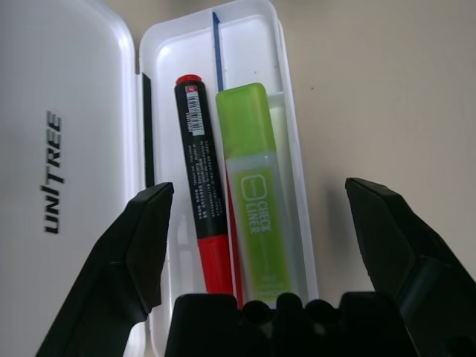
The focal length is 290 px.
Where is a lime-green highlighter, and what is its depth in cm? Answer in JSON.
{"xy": [263, 228], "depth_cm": 14.0}
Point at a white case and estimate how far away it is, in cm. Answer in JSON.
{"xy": [67, 57], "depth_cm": 14.1}
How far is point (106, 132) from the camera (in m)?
0.158
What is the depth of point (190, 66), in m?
0.179
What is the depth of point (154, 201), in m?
0.102
